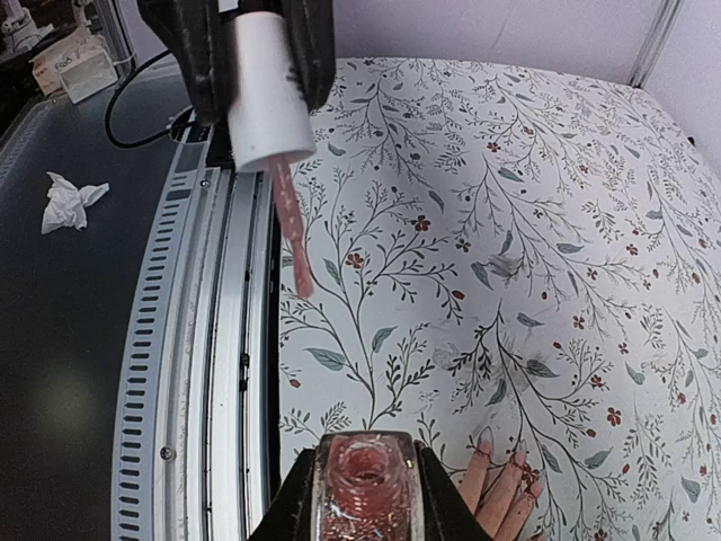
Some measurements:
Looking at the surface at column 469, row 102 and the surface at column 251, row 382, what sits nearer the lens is the surface at column 251, row 382.
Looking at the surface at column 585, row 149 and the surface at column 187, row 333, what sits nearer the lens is the surface at column 187, row 333.
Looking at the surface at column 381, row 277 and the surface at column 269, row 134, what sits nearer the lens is the surface at column 269, row 134.
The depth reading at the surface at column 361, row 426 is 26.5 cm.
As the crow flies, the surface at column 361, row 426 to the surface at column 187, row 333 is 16.2 cm.
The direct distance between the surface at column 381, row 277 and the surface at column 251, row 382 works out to 14.0 cm.
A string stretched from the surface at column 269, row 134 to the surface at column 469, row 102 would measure 50.4 cm.
